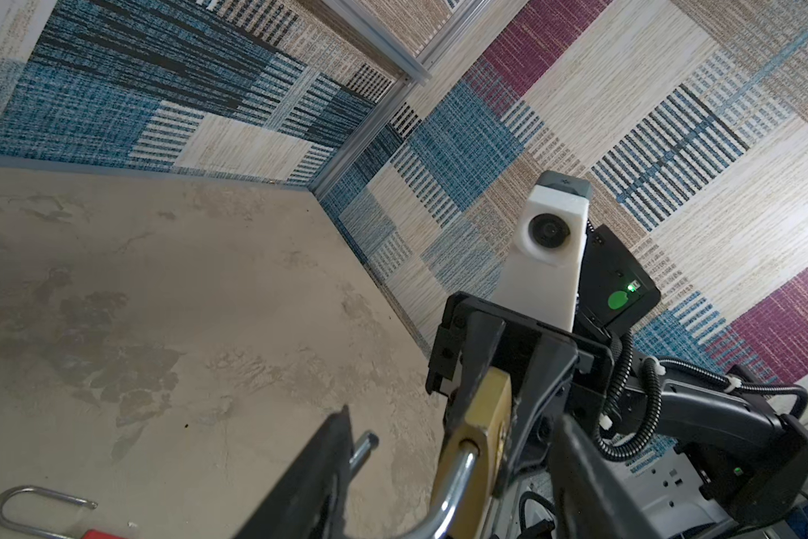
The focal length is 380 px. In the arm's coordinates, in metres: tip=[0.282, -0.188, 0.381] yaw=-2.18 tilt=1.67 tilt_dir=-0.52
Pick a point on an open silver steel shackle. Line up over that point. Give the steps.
Open silver steel shackle: at (438, 510)
Going straight down, the gripper lands: below the image
Gap right in the image ≈ 0.013 m
Gap up in the image ≈ -0.001 m
Image right, in the arm's axes = (cos(yaw), sin(yaw)) = (cos(-2.18), sin(-2.18)) = (-0.572, -0.820)
Image up, in the arm's axes = (-sin(yaw), cos(yaw)) = (0.820, -0.572)
Move = gap right × image right + gap up × image up = 0.013 × (-0.572, -0.820) + (-0.001) × (0.820, -0.572) = (-0.008, -0.010) m
Target = tip + move = (0.282, -0.188) + (-0.008, -0.010) = (0.274, -0.198) m
Length of the move = √((-0.008)² + (-0.010)²) = 0.013 m
Lined up to begin with (within 0.02 m)? 0.013 < 0.02, so yes
